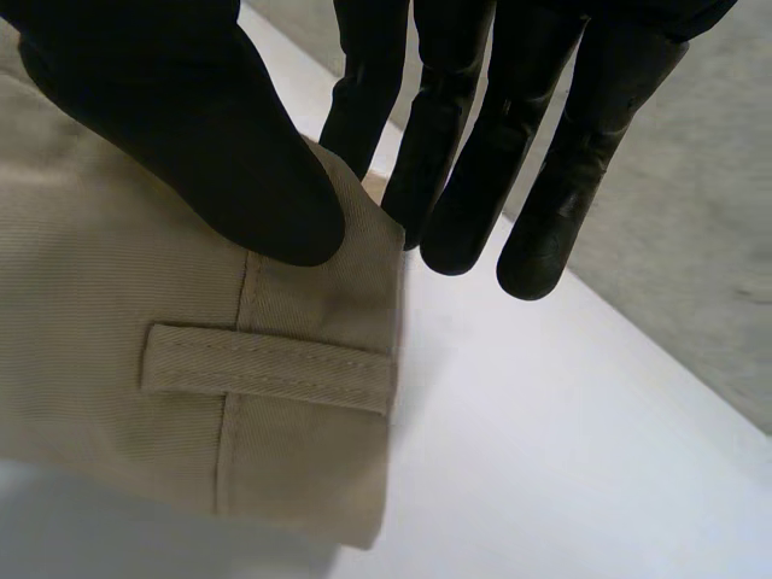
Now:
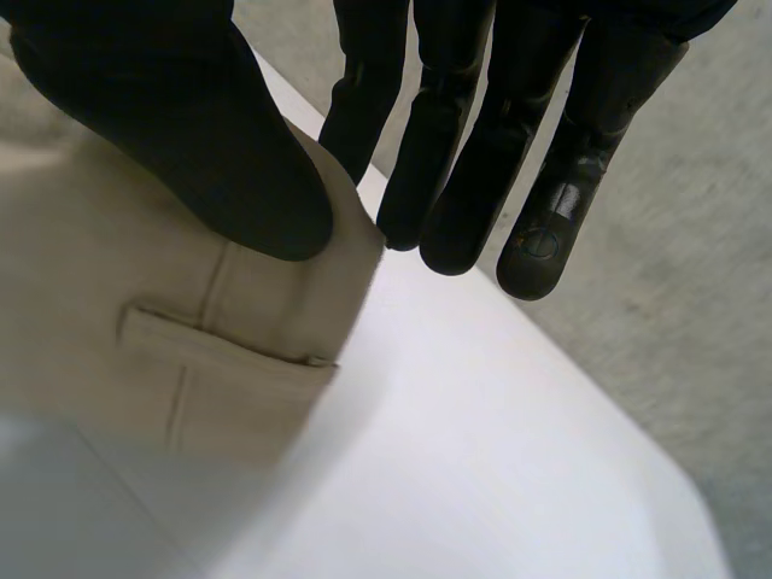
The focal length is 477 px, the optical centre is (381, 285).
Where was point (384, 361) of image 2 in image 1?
[487, 357]
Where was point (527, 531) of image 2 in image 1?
[673, 547]
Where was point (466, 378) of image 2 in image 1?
[572, 374]
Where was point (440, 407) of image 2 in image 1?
[553, 406]
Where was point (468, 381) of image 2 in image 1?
[575, 378]
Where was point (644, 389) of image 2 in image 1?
[763, 384]
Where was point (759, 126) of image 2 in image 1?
out of view
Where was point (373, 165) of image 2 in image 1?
hidden
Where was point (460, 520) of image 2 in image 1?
[600, 533]
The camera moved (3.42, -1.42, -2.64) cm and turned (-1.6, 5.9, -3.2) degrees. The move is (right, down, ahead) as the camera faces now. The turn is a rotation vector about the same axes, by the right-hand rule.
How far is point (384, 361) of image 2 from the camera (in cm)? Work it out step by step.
Match in image 1: (487, 357)
Lens distortion: small
Corrected for the turn = (487, 357) rotated by (1.6, -5.9, 3.2) degrees = (432, 347)
Parallax in x = 432 - 384 = 48 px
Pixels from centre = 432 - 381 = 51 px
Depth = (focal length * move right - pixels from centre * move ahead) / parallax = (477 * 3.42 - 51 * (-2.64)) / 48 = (1631.34 - (-134.64)) / 48 = 1765.98 / 48 = 36.8 cm
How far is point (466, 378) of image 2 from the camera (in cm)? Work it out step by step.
Match in image 1: (572, 374)
Lens distortion: small
Corrected for the turn = (572, 374) rotated by (1.6, -5.9, 3.2) degrees = (512, 366)
Parallax in x = 512 - 466 = 46 px
Pixels from centre = 512 - 381 = 131 px
Depth = (focal length * move right - pixels from centre * move ahead) / parallax = (477 * 3.42 - 131 * (-2.64)) / 46 = (1631.34 - (-345.84)) / 46 = 1977.18 / 46 = 43.0 cm
